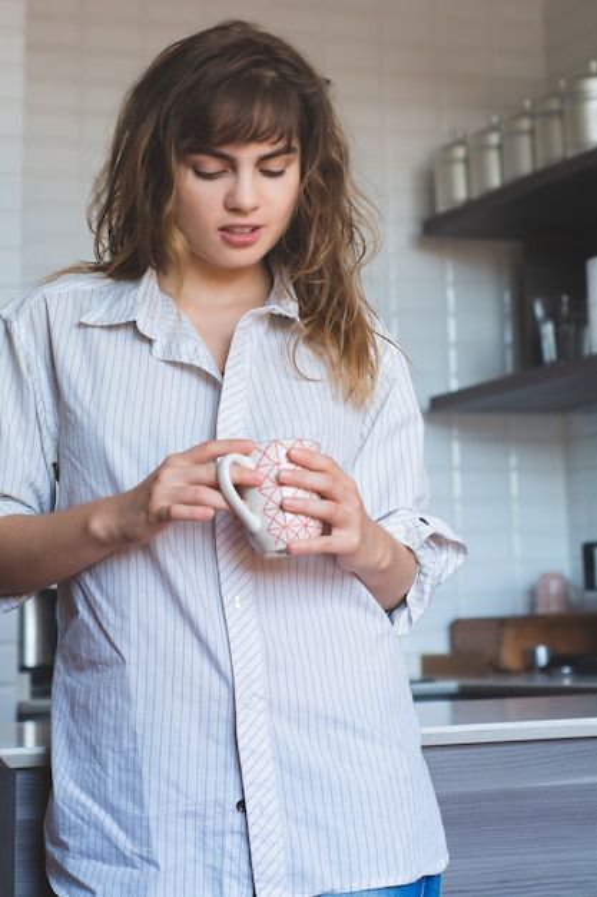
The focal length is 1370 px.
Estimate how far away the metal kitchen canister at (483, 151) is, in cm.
350.6
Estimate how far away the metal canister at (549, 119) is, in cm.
329.0
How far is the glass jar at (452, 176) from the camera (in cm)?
360.4
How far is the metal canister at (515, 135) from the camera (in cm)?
342.0
